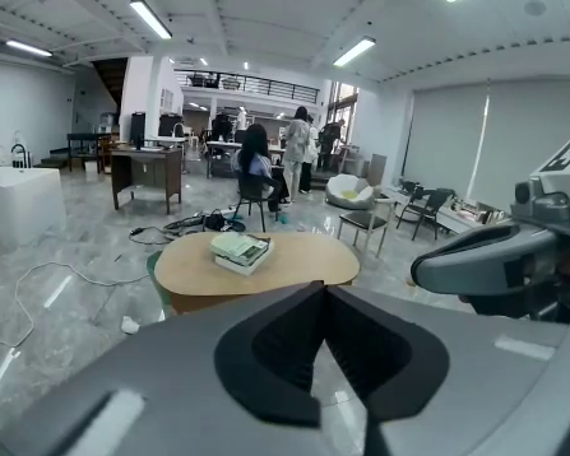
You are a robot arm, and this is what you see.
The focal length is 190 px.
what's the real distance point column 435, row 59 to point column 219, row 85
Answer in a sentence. The estimated distance from point column 219, row 85 to point column 435, row 59 is 18.8 ft.
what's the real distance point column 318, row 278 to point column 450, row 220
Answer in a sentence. The estimated distance from point column 450, row 220 to point column 318, row 278 is 9.6 ft.
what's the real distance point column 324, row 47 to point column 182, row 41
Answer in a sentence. The estimated distance from point column 182, row 41 to point column 324, row 47 is 9.7 ft.
